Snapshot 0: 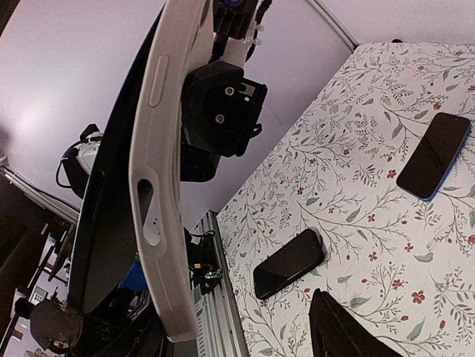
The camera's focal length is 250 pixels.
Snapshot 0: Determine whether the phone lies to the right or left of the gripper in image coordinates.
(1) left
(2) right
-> (2) right
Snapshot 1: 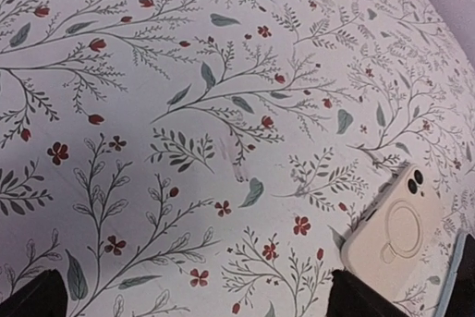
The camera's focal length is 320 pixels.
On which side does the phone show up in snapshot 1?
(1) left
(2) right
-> (2) right
